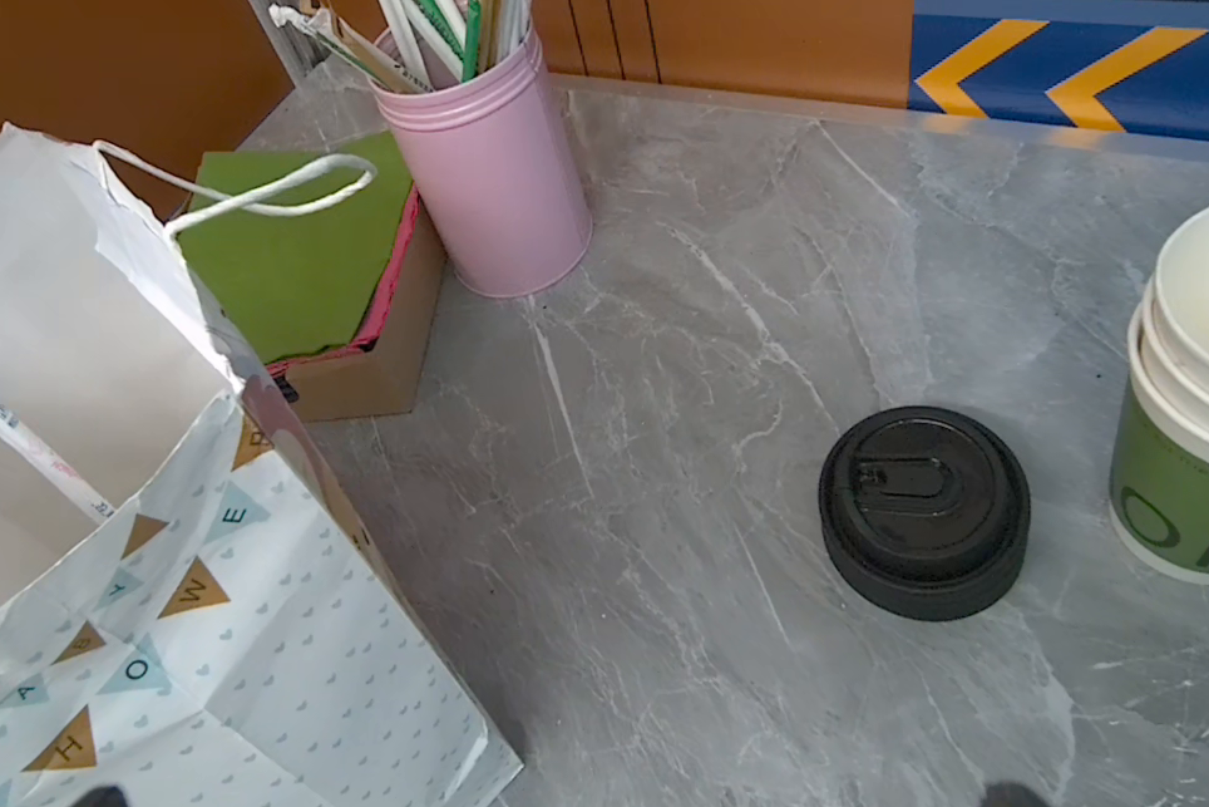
<question>Looking through the camera, which side of the pink cup does the black lid sit on, right or left?</question>
<answer>right</answer>
<question>Imagine looking back at the camera from the far side of the scene. Would the black lid be on your right or left compared to the pink cup?</question>
<answer>left</answer>
